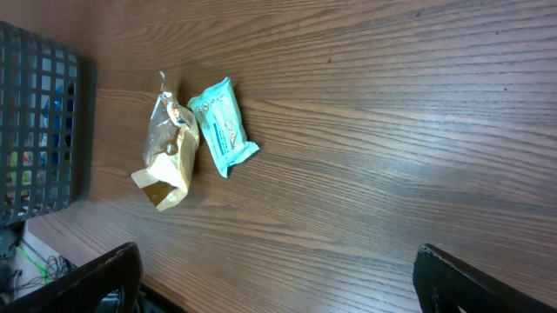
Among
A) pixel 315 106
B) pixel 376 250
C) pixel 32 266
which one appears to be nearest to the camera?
pixel 376 250

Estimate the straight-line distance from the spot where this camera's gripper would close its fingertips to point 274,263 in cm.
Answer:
32.1

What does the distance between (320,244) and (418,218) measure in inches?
4.75

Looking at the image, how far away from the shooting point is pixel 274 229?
15.52 inches

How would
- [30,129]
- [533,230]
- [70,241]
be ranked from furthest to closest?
[70,241]
[30,129]
[533,230]

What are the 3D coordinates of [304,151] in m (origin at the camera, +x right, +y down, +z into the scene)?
(0.037, -0.005, 0.371)

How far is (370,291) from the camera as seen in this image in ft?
1.076

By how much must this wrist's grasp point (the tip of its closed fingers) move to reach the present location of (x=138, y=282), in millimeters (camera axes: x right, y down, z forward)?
(-45, 7, -2)

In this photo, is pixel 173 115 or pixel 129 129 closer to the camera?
pixel 173 115

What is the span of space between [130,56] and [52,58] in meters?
0.143

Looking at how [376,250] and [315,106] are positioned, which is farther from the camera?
[315,106]

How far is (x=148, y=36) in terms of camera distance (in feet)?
1.756

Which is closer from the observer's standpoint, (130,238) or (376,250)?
(376,250)

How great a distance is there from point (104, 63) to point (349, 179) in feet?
1.915

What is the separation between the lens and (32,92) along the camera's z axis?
1.694 feet

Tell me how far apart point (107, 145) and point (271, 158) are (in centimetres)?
41.6

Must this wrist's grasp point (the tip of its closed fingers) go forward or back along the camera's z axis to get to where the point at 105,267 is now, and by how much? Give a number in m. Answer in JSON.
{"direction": "back", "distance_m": 0.019}

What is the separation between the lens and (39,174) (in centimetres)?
54.5

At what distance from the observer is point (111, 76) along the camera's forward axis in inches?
23.48

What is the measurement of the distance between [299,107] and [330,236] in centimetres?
17.1

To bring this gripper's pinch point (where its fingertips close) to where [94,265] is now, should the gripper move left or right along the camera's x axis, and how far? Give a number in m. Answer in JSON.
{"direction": "left", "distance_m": 0.048}

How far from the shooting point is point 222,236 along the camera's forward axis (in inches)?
17.44

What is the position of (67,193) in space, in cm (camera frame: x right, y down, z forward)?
(-44.8, 8.2, 60.0)

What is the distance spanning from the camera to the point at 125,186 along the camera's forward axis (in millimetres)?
573

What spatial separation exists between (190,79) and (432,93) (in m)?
0.366

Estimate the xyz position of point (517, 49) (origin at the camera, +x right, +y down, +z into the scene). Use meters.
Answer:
(0.225, -0.099, 0.261)

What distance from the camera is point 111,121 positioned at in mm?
597
